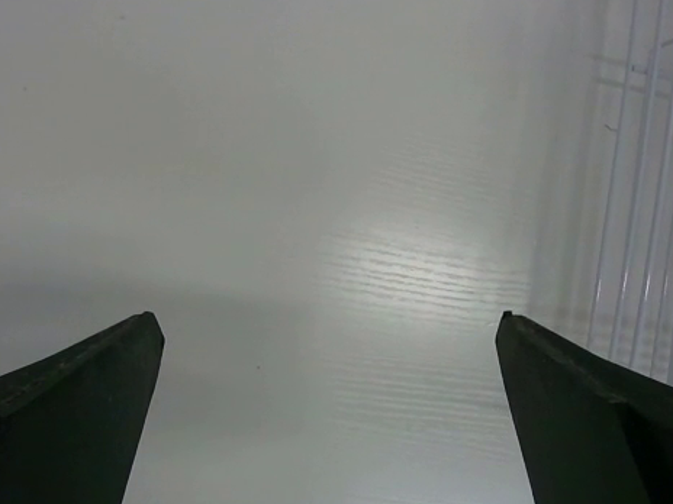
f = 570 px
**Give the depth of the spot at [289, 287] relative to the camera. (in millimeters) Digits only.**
331

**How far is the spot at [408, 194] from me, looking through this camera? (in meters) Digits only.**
0.340

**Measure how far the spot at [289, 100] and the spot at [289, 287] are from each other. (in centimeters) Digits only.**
10.9

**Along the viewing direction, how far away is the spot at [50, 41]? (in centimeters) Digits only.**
31.9

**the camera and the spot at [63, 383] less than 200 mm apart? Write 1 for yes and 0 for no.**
1

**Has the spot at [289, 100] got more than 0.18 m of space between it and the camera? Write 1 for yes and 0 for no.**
1

